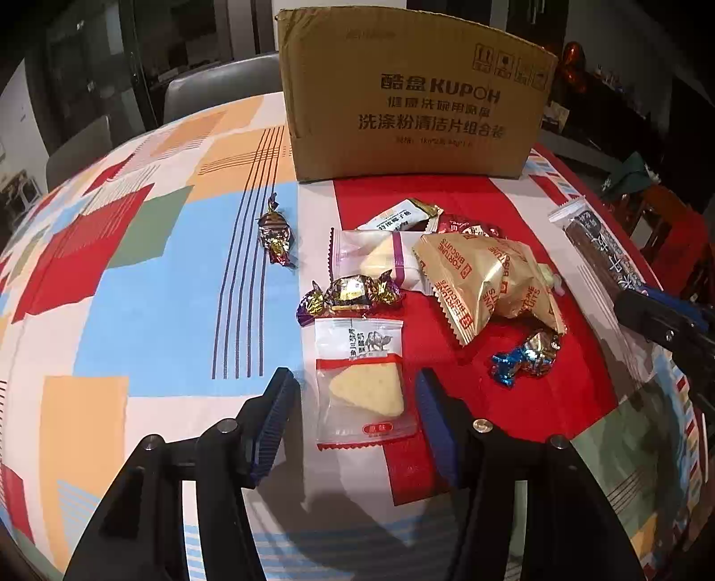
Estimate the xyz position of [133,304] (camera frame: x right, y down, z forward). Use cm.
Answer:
(-15.6, 0.0, 14.9)

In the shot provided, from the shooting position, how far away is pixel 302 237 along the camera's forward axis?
0.586ft

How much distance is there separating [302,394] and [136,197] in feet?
1.029

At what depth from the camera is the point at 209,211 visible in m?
0.202

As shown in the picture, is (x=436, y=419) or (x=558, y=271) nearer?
(x=436, y=419)

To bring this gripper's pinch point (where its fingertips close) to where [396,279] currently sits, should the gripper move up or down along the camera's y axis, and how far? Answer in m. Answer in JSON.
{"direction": "up", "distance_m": 0.048}

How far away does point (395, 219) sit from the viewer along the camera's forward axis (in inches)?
6.70

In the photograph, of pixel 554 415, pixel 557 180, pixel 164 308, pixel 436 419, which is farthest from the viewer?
pixel 557 180

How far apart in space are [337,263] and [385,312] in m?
0.039

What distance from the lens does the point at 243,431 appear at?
0.072 metres

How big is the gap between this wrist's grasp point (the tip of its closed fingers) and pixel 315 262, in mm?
74

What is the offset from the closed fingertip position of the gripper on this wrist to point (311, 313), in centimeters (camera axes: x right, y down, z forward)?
(-2.2, -3.0, 1.0)

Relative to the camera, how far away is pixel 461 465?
64mm

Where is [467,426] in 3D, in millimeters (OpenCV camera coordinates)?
(36, 39, 76)

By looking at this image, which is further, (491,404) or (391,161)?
(391,161)

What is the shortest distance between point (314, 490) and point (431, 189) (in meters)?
0.227

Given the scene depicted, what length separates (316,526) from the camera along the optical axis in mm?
87

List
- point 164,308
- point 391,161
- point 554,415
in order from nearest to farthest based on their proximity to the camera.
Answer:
1. point 554,415
2. point 164,308
3. point 391,161

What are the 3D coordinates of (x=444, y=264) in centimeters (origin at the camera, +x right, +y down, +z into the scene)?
(4.4, -1.9, 12.9)

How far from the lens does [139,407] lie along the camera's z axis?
11.1cm

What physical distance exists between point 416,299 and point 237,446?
11.5 centimetres

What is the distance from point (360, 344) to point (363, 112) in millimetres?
164

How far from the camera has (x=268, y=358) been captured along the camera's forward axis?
0.131 m

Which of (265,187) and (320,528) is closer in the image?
(320,528)

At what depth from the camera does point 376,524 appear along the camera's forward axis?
0.088m

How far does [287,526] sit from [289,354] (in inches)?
3.30

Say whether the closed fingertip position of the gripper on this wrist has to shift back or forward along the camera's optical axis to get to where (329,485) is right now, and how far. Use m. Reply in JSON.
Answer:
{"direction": "back", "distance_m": 0.032}
